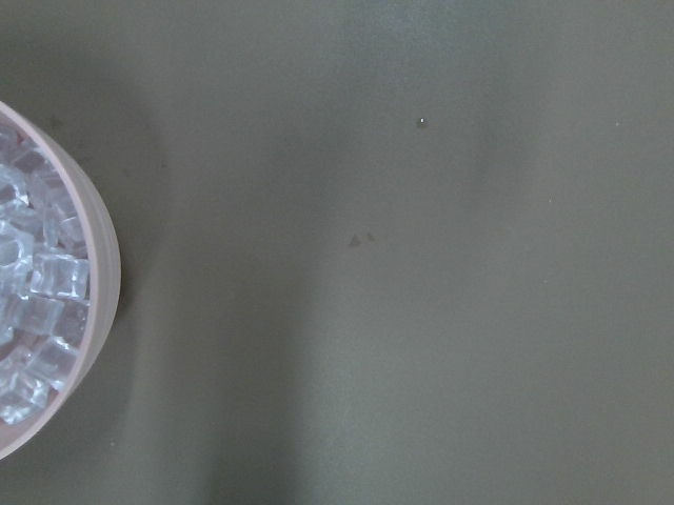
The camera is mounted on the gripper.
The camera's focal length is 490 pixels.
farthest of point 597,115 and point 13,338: point 597,115
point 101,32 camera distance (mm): 316
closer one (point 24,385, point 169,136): point 24,385
